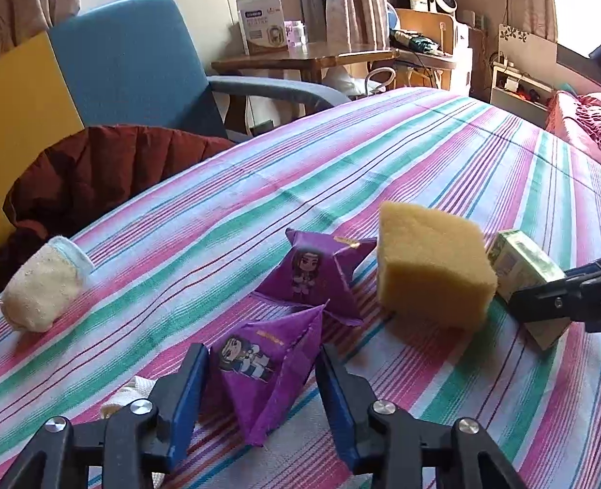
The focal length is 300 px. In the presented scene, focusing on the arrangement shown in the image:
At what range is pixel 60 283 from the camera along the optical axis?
15.0 cm

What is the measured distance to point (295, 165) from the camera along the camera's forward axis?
0.932ft

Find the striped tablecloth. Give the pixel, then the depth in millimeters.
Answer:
(413,165), 276 millimeters

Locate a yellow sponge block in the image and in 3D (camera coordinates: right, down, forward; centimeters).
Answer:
[432,266], at (6.3, 0.9, 13.2)

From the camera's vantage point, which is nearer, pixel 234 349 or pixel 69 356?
pixel 234 349

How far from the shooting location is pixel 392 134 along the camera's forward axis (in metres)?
0.34

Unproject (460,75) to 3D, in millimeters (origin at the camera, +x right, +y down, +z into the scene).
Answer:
(1183, -1215, 1659)

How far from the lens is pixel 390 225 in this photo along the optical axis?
157 mm

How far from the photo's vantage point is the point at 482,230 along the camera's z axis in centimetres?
20.3

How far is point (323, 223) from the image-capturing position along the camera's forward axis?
0.711ft

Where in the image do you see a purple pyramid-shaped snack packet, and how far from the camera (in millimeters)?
(262, 368), 103 millimeters

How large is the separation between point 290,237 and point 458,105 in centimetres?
47.0

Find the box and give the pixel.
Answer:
(519, 266)

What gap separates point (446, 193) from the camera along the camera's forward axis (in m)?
0.24

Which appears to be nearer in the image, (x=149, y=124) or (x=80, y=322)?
(x=80, y=322)

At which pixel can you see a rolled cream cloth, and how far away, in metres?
(43, 288), 0.139 metres

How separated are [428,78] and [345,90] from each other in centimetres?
108.7

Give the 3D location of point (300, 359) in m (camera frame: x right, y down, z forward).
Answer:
(0.001, 0.043, 0.106)

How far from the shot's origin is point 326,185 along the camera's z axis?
0.835 ft

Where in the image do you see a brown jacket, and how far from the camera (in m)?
[98, 165], 0.342 m

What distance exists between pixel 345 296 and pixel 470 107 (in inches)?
20.12

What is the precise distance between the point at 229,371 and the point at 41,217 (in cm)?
42.5
